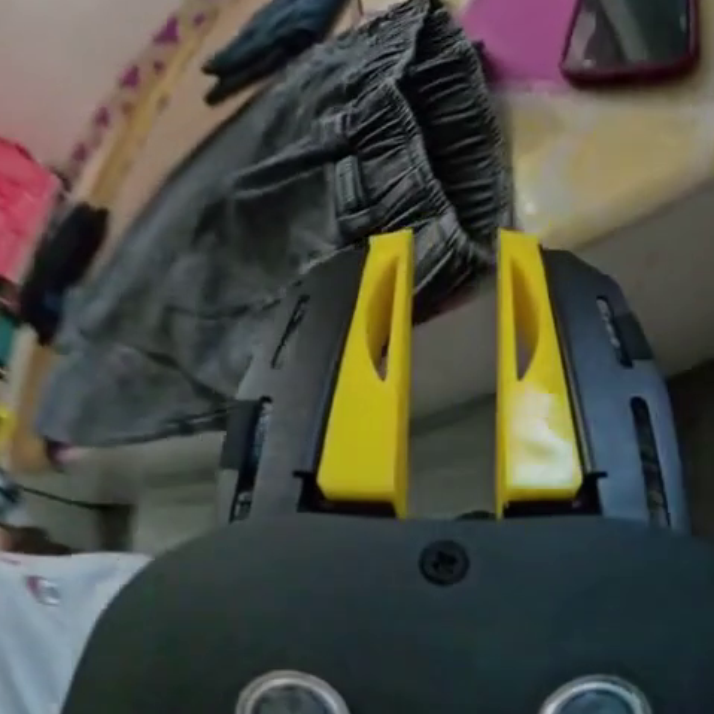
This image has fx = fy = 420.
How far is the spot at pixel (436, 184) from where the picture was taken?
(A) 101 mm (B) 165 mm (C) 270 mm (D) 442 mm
(C) 270 mm
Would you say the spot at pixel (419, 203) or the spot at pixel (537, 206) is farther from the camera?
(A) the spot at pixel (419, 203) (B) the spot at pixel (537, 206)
(A) the spot at pixel (419, 203)
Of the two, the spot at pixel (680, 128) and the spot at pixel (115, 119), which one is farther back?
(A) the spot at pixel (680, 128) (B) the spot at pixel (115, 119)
(B) the spot at pixel (115, 119)
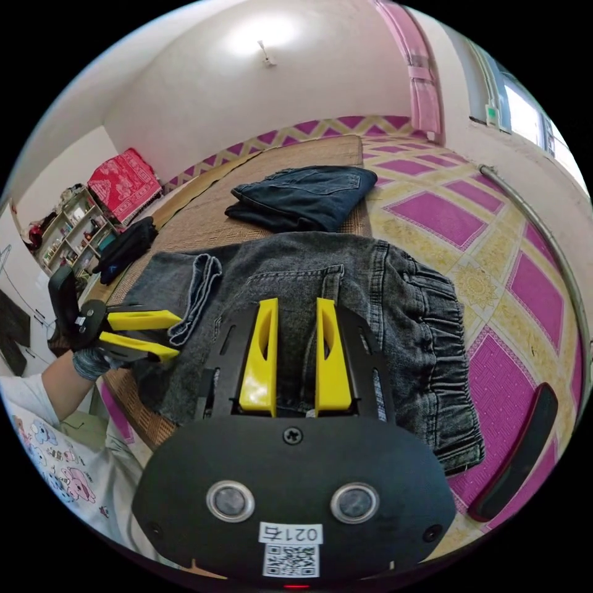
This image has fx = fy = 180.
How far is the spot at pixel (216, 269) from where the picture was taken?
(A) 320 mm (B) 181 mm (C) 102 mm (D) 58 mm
(A) 320 mm
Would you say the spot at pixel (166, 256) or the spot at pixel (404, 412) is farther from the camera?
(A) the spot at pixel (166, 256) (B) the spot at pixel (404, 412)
(A) the spot at pixel (166, 256)
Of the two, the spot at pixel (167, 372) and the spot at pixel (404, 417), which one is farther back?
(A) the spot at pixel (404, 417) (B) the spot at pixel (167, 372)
(B) the spot at pixel (167, 372)
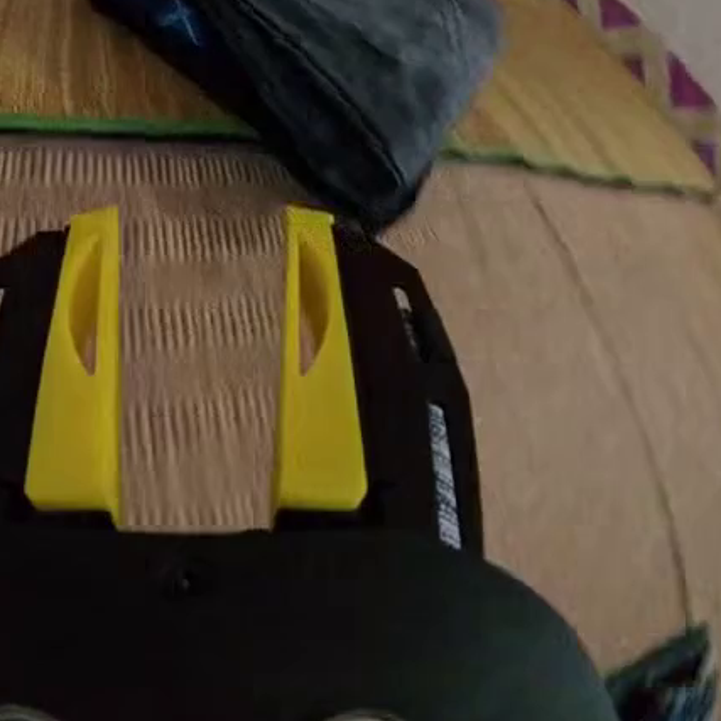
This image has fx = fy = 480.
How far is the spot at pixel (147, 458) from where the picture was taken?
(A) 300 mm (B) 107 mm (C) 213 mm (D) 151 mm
(A) 300 mm
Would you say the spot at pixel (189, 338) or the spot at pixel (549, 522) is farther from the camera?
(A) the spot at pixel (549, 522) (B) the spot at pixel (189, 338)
(A) the spot at pixel (549, 522)
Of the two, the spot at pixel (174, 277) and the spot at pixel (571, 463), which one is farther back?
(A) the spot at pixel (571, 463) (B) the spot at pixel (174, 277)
(A) the spot at pixel (571, 463)
